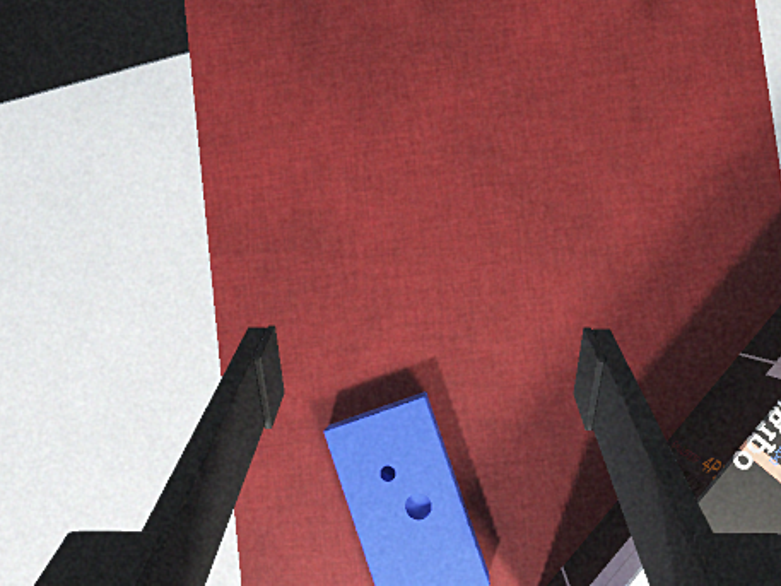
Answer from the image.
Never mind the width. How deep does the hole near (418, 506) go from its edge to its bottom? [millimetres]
3 millimeters.
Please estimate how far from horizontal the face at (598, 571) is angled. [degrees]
90 degrees.
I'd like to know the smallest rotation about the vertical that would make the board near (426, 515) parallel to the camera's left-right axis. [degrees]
71 degrees.
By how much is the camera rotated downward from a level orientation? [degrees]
83 degrees.
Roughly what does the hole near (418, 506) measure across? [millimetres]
11 millimeters.
